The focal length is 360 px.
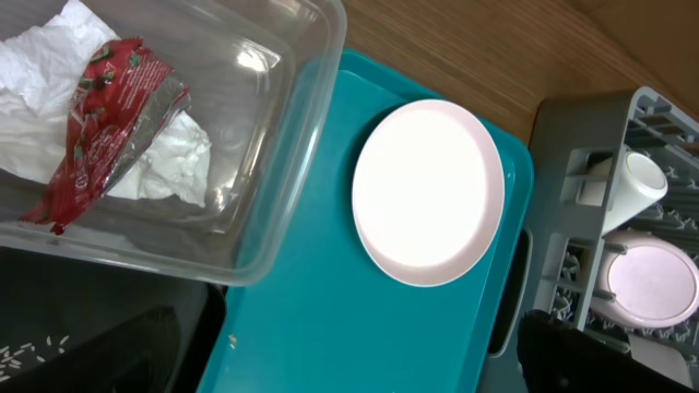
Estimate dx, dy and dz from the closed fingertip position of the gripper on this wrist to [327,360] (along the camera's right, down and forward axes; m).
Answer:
(-0.023, 0.125, 0.249)

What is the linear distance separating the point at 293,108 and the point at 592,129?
320mm

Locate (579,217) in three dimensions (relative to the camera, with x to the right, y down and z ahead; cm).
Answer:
(23.7, 2.1, 36.6)

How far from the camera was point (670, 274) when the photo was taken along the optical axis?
0.393 m

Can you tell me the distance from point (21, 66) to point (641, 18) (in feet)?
2.074

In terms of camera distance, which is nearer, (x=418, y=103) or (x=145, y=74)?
(x=145, y=74)

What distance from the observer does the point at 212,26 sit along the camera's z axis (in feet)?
0.916

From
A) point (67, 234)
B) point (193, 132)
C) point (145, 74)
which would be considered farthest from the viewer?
point (193, 132)

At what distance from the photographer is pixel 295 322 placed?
1.077 ft

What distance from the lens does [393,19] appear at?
0.349m

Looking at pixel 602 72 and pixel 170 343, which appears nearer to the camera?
pixel 170 343

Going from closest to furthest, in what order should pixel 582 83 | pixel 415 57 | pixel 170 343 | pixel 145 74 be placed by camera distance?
pixel 170 343
pixel 145 74
pixel 415 57
pixel 582 83

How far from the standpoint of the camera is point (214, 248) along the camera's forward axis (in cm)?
29.1

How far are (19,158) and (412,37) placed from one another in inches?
13.05

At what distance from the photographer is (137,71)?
21.8 centimetres

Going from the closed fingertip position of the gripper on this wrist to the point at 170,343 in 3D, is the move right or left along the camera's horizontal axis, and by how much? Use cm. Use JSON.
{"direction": "left", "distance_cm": 4.6}

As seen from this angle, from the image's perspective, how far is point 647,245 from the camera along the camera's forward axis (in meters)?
0.397

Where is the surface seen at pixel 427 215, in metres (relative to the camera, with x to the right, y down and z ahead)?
(0.080, 0.019, 0.376)

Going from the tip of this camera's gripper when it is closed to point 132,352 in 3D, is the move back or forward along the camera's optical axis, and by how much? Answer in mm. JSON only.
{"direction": "back", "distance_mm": 20}

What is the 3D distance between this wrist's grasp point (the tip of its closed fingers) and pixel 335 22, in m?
0.181

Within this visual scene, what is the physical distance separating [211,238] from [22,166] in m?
0.127

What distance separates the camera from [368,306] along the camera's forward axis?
0.359m

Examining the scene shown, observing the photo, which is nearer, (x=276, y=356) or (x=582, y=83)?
(x=276, y=356)

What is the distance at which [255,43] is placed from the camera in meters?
0.292

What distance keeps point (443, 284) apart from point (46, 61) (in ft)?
1.270

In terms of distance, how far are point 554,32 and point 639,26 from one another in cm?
12.8

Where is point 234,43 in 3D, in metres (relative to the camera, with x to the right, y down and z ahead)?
(-0.095, -0.126, 0.287)
